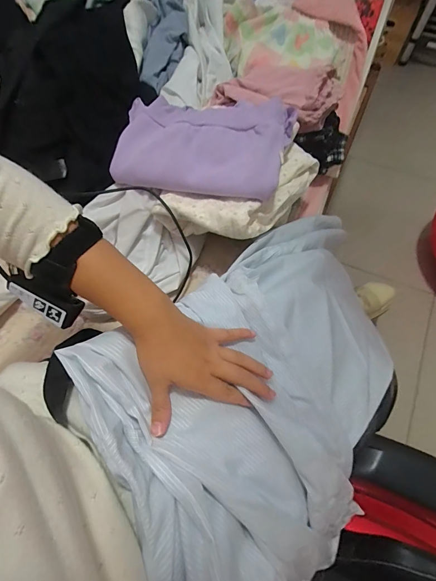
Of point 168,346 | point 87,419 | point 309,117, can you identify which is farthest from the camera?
point 309,117

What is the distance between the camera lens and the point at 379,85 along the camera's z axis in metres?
1.61

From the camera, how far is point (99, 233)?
0.33 metres

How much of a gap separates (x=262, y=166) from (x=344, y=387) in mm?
328

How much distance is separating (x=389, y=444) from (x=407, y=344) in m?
0.59

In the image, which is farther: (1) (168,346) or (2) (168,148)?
(2) (168,148)

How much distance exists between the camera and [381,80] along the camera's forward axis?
1.60 meters

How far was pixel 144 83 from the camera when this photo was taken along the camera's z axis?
25.56 inches

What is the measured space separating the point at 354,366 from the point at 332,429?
98mm

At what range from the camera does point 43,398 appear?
33.1cm

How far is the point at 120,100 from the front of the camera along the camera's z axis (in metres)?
0.63

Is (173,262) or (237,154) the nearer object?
(237,154)

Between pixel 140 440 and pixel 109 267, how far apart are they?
0.525 feet

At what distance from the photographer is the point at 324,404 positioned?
0.42 meters

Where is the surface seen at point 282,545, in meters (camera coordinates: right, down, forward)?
(0.061, 0.240, 0.317)

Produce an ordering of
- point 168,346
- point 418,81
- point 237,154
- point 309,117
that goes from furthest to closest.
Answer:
1. point 418,81
2. point 309,117
3. point 237,154
4. point 168,346

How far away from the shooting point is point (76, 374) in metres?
0.31

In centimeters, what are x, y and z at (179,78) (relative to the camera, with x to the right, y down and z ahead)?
(-7.6, -41.4, 65.5)

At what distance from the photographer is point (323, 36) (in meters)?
0.72

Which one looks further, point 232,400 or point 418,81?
point 418,81

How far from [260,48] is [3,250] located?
71.6 cm

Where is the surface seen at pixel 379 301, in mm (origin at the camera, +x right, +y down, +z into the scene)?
(437, 29, 906)

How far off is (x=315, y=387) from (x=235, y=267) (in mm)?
191
